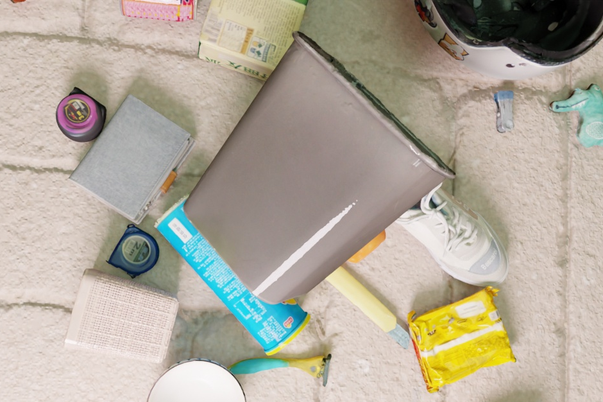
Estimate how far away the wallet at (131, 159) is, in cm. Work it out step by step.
Opposite edges: (163, 115), (103, 202)
Physical size across the view ≈ 13.1 cm
Size in pixels = √((163 − 103)² + (202 − 115)²) = 106 px
Focal length ≈ 590 px
Depth = focal length × physical size / size in pixels = 590 × 13.1 / 106 = 72.9 cm
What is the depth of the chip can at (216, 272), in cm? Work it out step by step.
Opposite edges: (165, 211), (293, 339)
Physical size across the view ≈ 21.9 cm
Size in pixels = √((293 − 165)² + (339 − 211)²) = 181 px
Depth = focal length × physical size / size in pixels = 590 × 21.9 / 181 = 71.4 cm
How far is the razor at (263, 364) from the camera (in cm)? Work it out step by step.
Opposite edges: (228, 367), (327, 381)
Physical size across the view ≈ 12.4 cm
Size in pixels = √((327 − 228)² + (381 − 367)²) = 100 px
Depth = focal length × physical size / size in pixels = 590 × 12.4 / 100 = 73.2 cm
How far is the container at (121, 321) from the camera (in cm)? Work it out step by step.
Opposite edges: (73, 305), (173, 330)
Physical size across the view ≈ 12.0 cm
Size in pixels = √((173 − 73)² + (330 − 305)²) = 103 px
Depth = focal length × physical size / size in pixels = 590 × 12.0 / 103 = 68.7 cm
